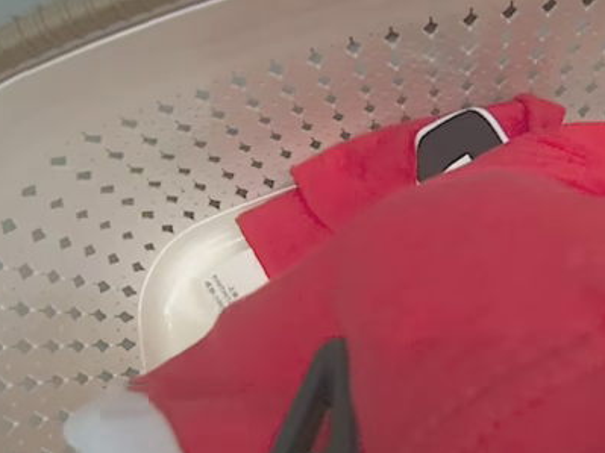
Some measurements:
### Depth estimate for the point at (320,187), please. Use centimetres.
~25.6 centimetres

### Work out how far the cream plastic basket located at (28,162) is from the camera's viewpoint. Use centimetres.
~21.6 centimetres

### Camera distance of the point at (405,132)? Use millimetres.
~249 millimetres

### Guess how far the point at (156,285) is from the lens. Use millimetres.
~288 millimetres

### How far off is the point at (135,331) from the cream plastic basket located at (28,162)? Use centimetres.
~9.2 centimetres

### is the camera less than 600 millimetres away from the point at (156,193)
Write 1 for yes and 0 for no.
1

